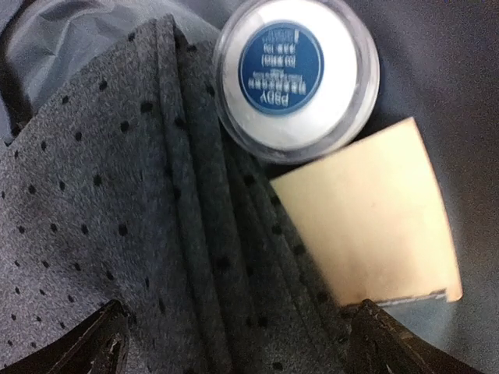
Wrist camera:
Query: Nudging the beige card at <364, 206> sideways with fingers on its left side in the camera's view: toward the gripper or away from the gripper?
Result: away from the gripper
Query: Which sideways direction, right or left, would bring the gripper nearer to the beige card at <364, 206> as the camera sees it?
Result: right
